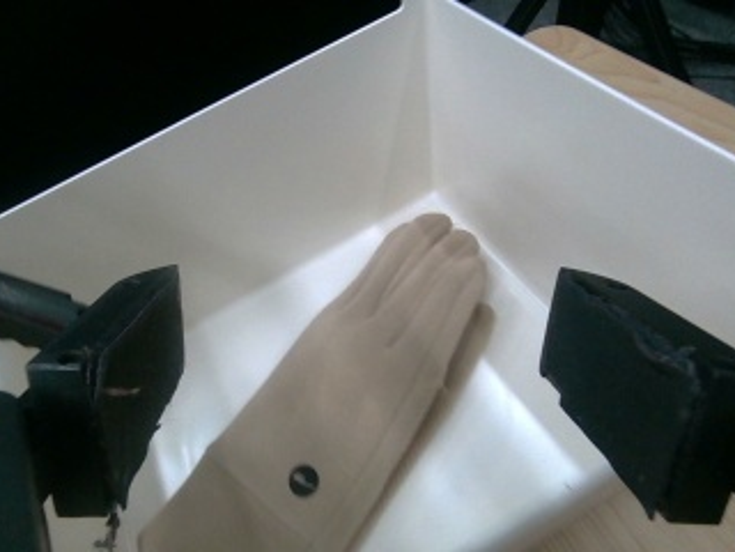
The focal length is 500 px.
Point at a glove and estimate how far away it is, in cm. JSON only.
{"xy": [412, 286], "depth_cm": 27.5}
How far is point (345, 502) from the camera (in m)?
0.235
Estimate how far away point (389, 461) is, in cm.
24.0
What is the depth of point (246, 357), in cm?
31.5
